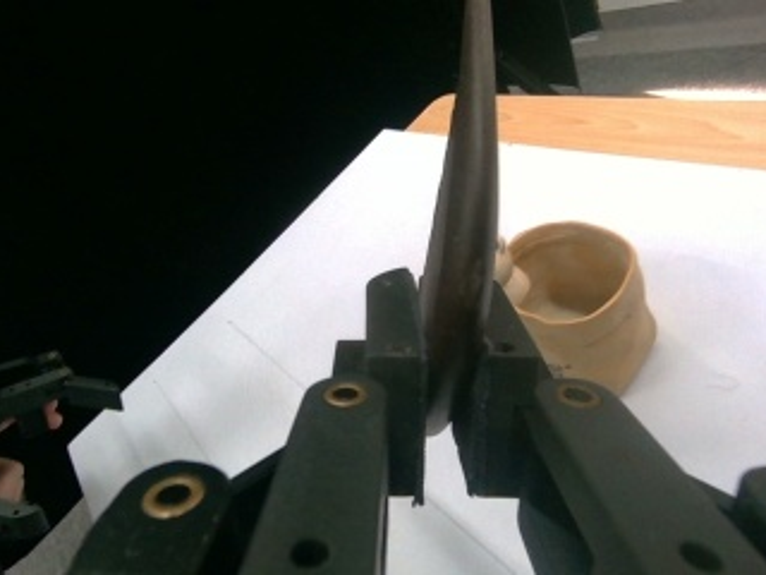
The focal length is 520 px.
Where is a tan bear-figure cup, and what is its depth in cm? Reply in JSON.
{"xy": [575, 291], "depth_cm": 31.8}
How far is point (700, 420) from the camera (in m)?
0.265
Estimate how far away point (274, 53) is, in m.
1.141
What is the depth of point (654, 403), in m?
0.281
